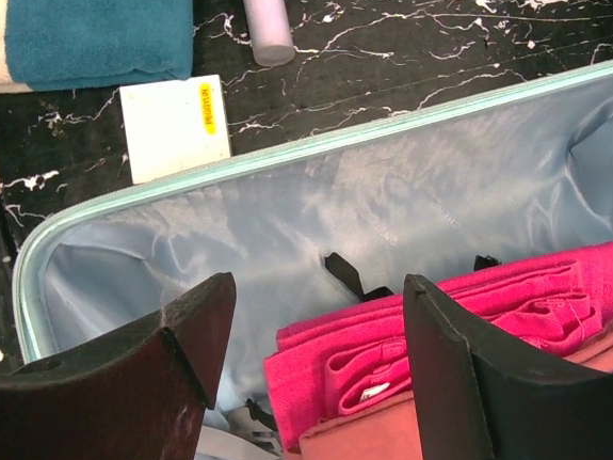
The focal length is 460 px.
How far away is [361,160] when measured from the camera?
1.000 ft

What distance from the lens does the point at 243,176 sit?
0.257 meters

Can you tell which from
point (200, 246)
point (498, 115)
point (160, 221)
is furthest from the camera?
point (200, 246)

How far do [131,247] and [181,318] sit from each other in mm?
238

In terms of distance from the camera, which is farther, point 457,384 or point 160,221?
point 160,221

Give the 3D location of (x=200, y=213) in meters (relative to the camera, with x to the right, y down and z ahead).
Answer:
(-0.071, -0.011, 0.319)

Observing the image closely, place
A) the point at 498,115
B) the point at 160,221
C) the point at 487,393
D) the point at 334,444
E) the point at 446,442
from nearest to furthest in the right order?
the point at 487,393 < the point at 446,442 < the point at 334,444 < the point at 498,115 < the point at 160,221

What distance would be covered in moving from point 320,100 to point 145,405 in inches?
12.75

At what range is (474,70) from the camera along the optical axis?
1.231 ft

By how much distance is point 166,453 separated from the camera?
9.3 centimetres

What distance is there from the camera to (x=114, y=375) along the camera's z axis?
0.239ft

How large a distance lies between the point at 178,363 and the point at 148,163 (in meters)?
0.288

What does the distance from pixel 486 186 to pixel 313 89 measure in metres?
0.159

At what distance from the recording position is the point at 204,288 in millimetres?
128

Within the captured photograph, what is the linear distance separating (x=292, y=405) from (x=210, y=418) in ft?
0.280

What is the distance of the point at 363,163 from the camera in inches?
12.25

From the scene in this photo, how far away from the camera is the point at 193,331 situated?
109mm

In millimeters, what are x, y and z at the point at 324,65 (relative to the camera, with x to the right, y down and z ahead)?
(15, -133, 375)

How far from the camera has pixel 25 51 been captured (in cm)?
33.1

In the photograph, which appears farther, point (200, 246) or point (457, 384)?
point (200, 246)

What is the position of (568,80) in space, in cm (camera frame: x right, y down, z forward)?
(15.1, -8.6, 25.5)

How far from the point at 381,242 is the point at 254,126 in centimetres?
13.7
